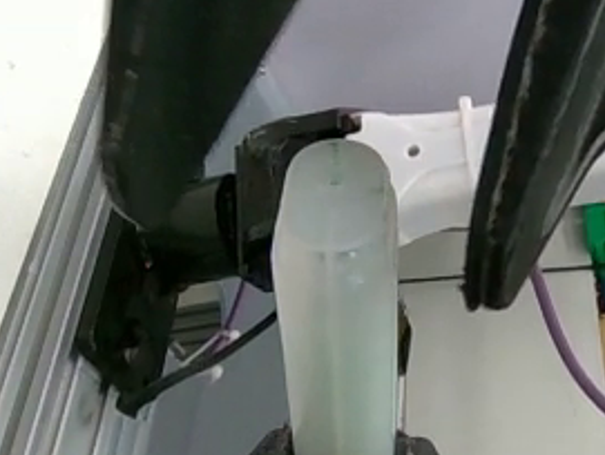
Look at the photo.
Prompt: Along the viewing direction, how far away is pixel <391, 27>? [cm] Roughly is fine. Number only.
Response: 78

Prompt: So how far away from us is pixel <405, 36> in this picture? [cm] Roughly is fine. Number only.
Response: 78

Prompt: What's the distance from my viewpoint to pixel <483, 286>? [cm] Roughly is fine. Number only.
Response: 9

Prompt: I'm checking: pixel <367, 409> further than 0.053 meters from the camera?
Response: Yes

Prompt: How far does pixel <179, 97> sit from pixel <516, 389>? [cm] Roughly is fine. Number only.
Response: 255

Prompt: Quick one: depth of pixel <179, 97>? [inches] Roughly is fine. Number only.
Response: 4

